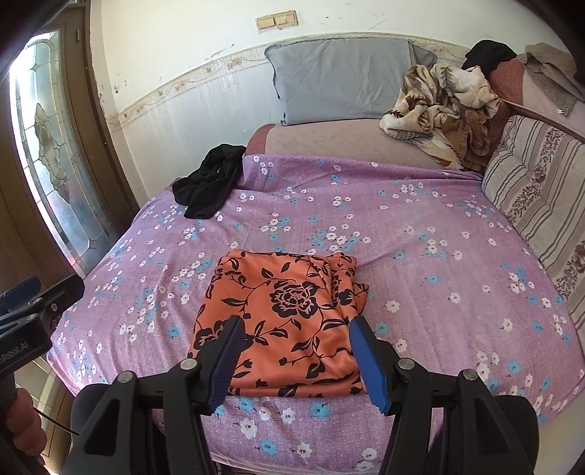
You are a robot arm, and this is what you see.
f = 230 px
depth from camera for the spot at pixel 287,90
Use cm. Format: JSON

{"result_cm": 74.0}

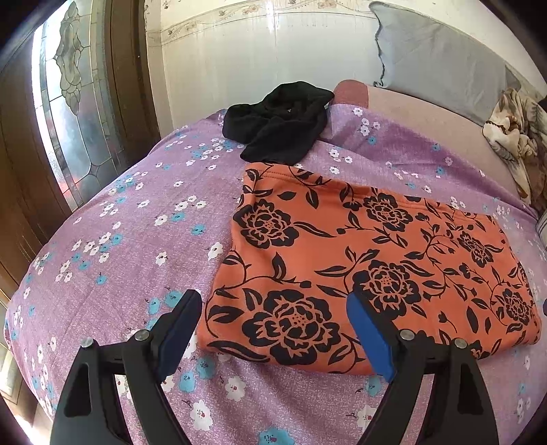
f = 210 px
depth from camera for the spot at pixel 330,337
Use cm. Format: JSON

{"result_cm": 14.5}

